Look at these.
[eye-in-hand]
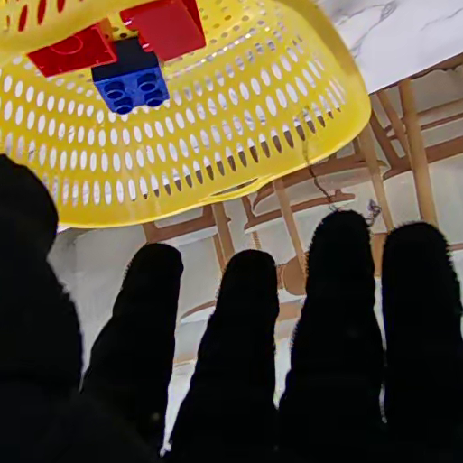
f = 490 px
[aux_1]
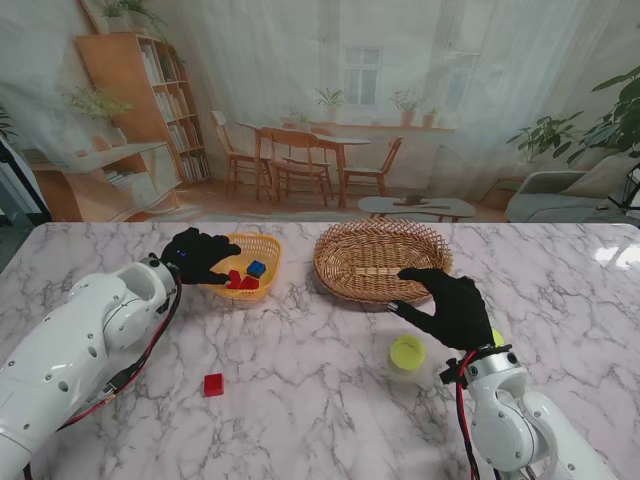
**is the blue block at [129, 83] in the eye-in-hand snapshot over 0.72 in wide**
Yes.

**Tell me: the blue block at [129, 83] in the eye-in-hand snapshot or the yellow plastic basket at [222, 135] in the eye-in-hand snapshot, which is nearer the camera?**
The blue block.

